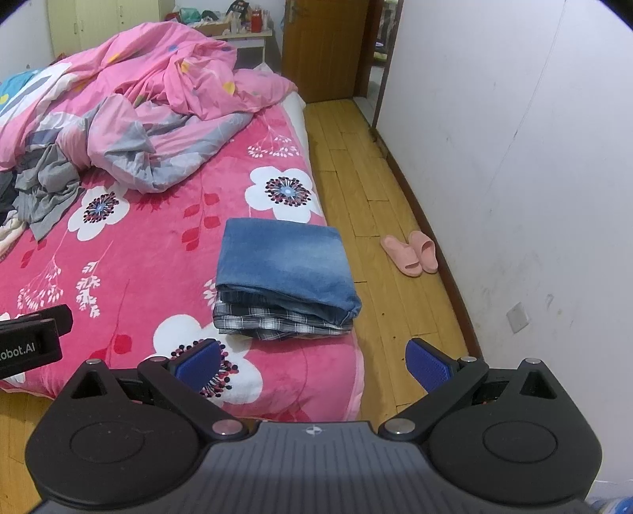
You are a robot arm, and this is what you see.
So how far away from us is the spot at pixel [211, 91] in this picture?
The camera sees the spot at pixel [211, 91] at a depth of 35.6 inches.
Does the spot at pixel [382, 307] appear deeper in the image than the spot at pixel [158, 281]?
Yep
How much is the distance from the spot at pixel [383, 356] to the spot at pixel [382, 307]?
A straight line from the spot at pixel [383, 356] to the spot at pixel [382, 307] would be 8.3 inches long.
